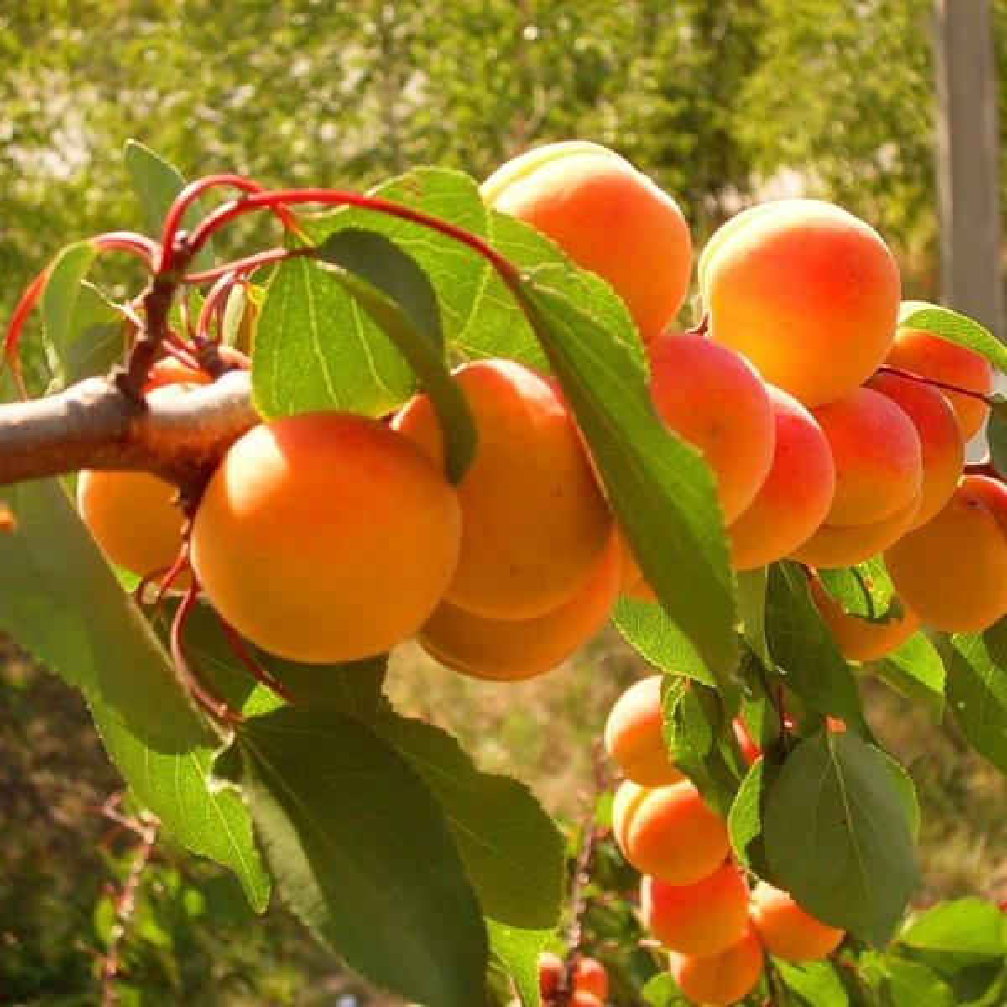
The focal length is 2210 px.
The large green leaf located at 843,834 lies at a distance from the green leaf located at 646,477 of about 193 mm.
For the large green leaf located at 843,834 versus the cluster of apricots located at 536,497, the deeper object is the large green leaf.
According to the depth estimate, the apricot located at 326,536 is 358 mm from the camera.
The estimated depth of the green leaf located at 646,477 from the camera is 377 mm.
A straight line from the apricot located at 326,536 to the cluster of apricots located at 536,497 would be 42 mm long.
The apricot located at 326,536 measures 44 mm across.
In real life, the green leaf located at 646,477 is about 81 mm long.
